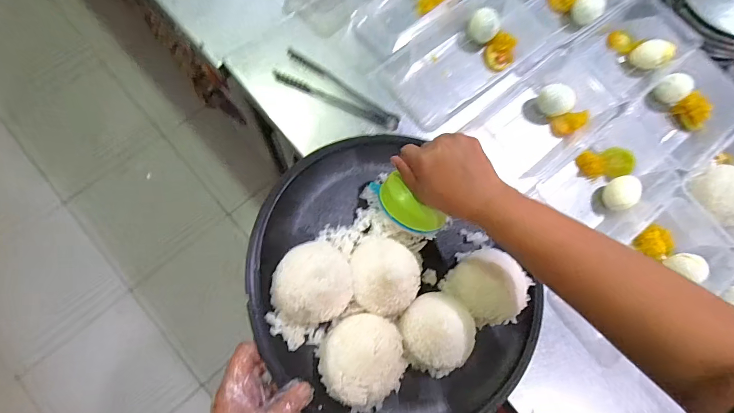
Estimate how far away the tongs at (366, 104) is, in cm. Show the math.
Edge pixels: (286, 54), (400, 121)
Real size ≈ 18.2 cm
Size in the image = √((400 − 286)² + (121 − 54)²) = 132 px
Focal length ≈ 360 px
Distance from the camera = focal length × real size / size in the image = 360 × 18.2 / 132 = 49.6 cm
